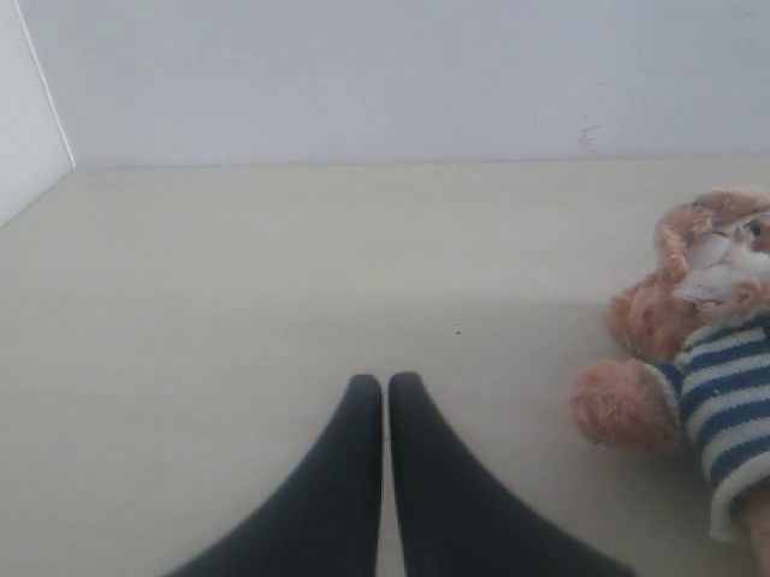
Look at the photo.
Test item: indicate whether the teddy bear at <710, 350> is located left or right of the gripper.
right
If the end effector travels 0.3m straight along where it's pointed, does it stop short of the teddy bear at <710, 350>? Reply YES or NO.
NO
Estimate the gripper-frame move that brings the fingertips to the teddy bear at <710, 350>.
0.162m to the right, 0.075m down, 0.164m forward
